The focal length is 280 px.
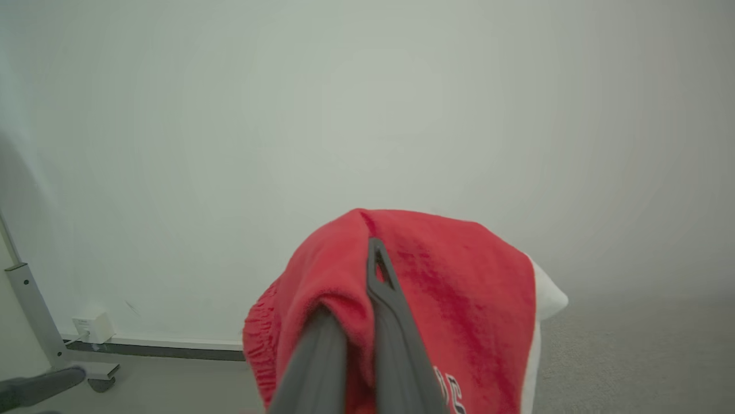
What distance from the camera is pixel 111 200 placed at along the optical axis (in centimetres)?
73.1

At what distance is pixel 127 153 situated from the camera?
68.3cm

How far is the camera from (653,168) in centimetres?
55.4

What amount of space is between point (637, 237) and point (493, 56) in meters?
0.508

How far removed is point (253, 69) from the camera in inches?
23.24

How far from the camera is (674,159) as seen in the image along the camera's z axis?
1.781 ft

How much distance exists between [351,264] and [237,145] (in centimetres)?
67.0

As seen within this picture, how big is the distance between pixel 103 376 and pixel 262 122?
0.795 m

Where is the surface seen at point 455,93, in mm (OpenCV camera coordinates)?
(180, -272, 560)

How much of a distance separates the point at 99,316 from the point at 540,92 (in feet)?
4.306

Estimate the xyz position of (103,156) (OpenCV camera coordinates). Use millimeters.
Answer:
(-666, -184, 693)

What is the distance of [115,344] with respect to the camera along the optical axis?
0.869 metres

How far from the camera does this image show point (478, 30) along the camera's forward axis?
521 millimetres

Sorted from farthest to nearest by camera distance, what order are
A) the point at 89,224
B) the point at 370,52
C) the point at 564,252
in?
the point at 89,224
the point at 564,252
the point at 370,52

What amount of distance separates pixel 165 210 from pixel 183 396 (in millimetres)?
497

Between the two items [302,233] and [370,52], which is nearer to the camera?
[370,52]

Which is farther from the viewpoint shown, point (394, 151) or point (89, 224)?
point (89, 224)

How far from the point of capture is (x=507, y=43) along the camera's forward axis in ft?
1.711

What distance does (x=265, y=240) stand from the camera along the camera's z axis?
0.715 m

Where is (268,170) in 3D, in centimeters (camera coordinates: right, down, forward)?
(-22.7, -13.7, 65.7)

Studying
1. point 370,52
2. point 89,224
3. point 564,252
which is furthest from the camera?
point 89,224

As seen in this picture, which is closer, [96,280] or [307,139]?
[307,139]

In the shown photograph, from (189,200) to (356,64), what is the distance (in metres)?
0.517
